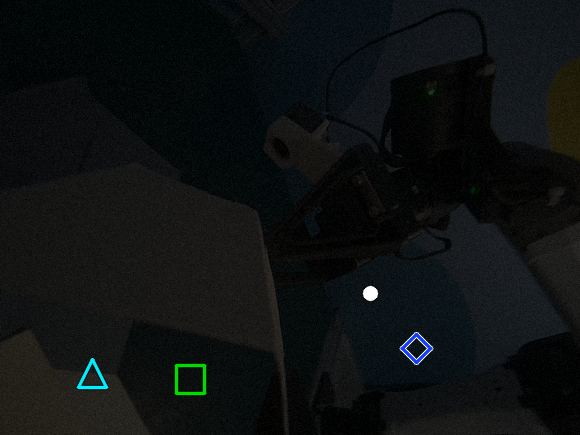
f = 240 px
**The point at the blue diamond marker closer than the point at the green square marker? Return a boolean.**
false

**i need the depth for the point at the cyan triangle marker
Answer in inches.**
7.0 inches

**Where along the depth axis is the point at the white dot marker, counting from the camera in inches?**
25.7 inches

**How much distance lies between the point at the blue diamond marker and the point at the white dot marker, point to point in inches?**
7.7 inches

